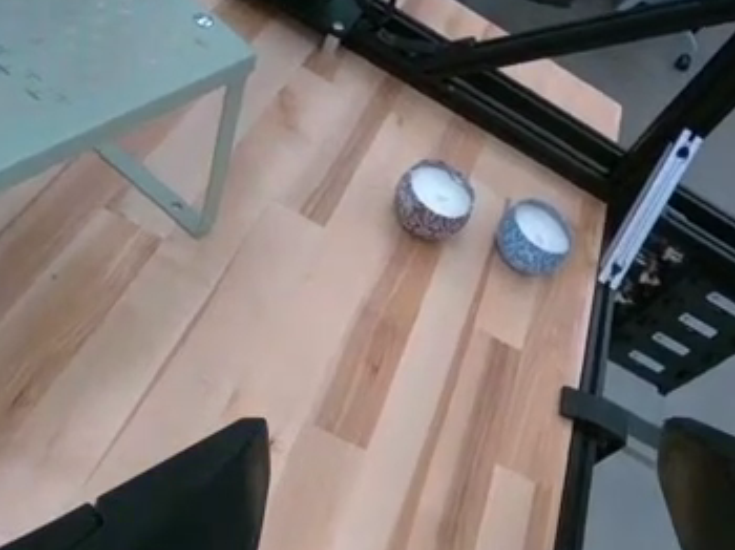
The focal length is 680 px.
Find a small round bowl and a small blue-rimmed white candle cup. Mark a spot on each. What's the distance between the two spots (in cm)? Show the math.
Small round bowl: at (433, 194), depth ≈ 58.8 cm
Small blue-rimmed white candle cup: at (532, 231), depth ≈ 62.4 cm
Difference in the image plane ≈ 9.6 cm
Depth difference = 62.4 − 58.8 = 3.6 cm
Distance = √(difference in the image plane² + depth difference²) = √(9.6² + 3.6²) = 10.3 cm
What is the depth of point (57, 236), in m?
0.477
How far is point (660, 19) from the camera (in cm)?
60.6
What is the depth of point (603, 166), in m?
0.740
